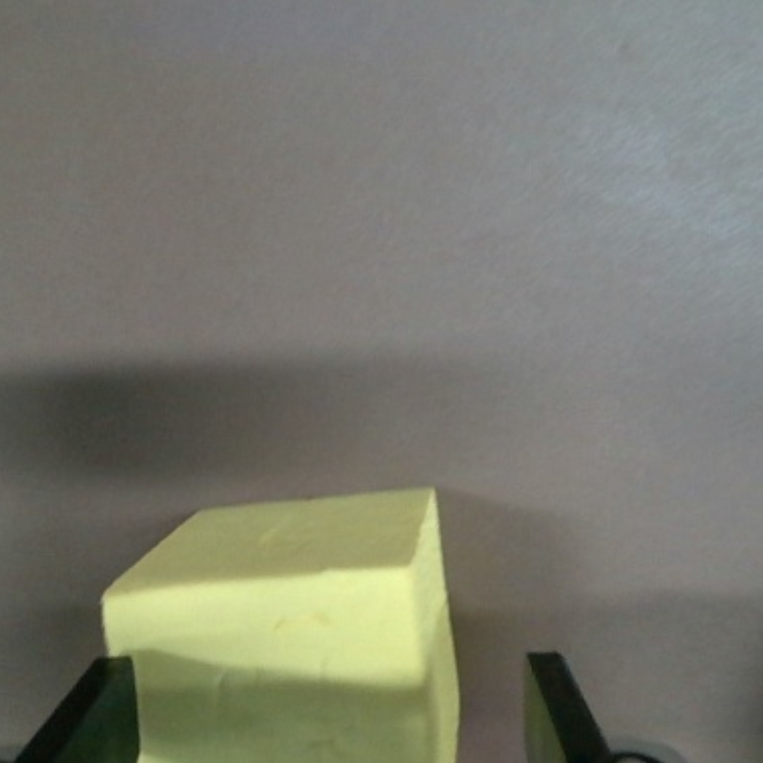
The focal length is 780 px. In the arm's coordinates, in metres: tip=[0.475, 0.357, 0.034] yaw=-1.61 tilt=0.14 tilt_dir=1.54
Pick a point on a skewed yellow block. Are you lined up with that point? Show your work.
Skewed yellow block: at (282, 629)
Spot straight below the gripper: (331, 673)
Error right in the picture ~ -0.004 m
Error up in the picture ~ 0.019 m
Picture right, in the arm's axes = (cos(yaw), sin(yaw)) = (cos(-1.61), sin(-1.61)) = (-0.039, -0.999)
Picture up, in the arm's axes = (-sin(yaw), cos(yaw)) = (0.999, -0.039)
Move = error right * picture right + error up * picture up = -0.004 * (-0.039, -0.999) + 0.019 * (0.999, -0.039) = (0.019, 0.003) m
New position = tip + move = (0.475, 0.357) + (0.019, 0.003) = (0.494, 0.360) m
Length of the move = sqrt(0.019**2 + 0.003**2) = 0.019 m
Lined up (within 0.02 m)? 0.019 < 0.02, so yes
